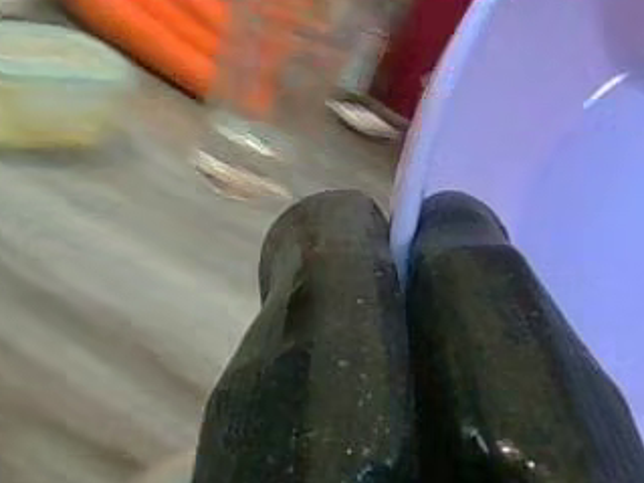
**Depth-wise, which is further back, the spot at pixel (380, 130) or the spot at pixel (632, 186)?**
spot at pixel (380, 130)

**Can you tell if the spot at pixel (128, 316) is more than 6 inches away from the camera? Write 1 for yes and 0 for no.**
1

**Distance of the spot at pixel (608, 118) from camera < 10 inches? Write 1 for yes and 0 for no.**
1

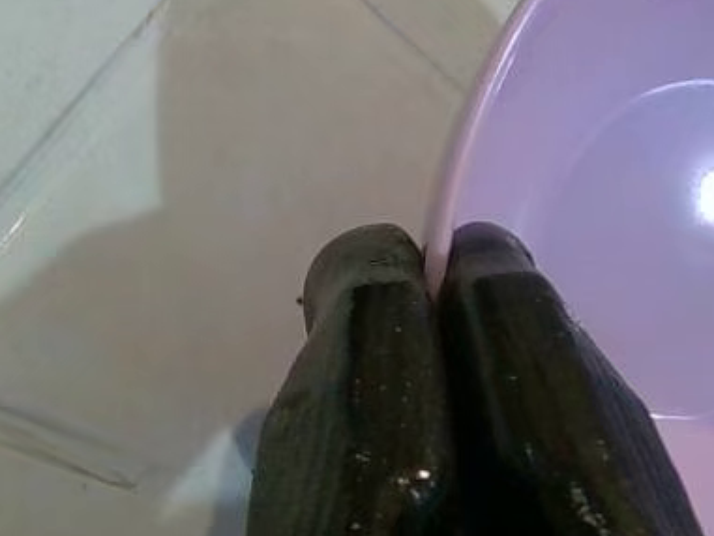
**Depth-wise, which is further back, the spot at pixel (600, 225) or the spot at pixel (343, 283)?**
spot at pixel (600, 225)

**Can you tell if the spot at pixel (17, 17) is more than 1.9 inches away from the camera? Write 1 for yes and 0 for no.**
1

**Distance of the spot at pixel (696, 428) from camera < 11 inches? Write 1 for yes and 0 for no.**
1

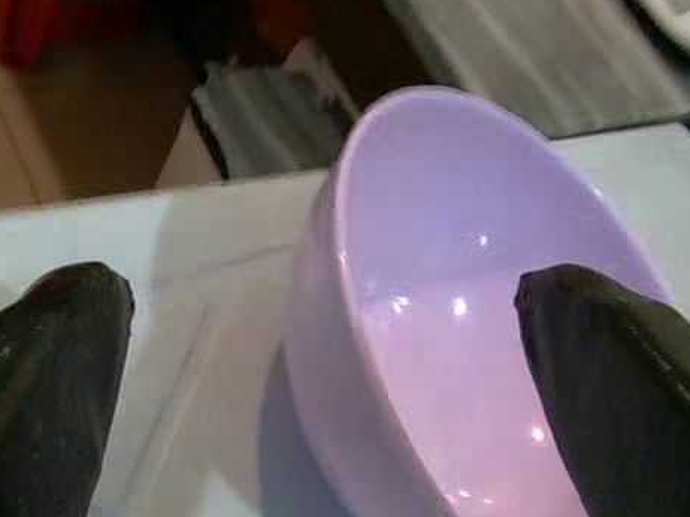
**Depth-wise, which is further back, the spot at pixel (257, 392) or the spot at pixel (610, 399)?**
spot at pixel (257, 392)

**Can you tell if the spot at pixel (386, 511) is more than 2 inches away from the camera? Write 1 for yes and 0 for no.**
1

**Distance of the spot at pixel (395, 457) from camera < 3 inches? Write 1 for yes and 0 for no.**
0

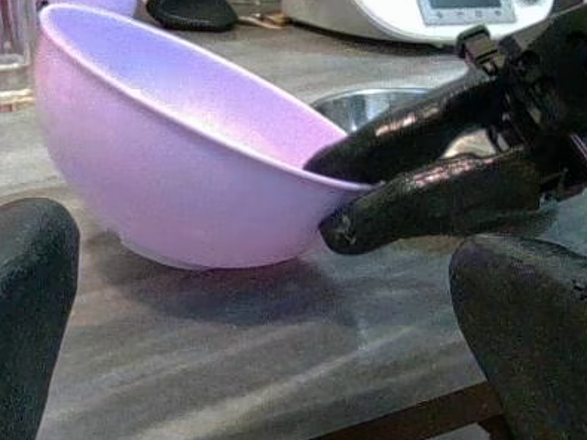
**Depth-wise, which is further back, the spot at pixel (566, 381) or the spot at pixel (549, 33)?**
spot at pixel (549, 33)

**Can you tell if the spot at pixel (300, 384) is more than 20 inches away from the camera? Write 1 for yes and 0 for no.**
0

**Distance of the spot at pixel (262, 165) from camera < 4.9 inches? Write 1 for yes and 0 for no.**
0

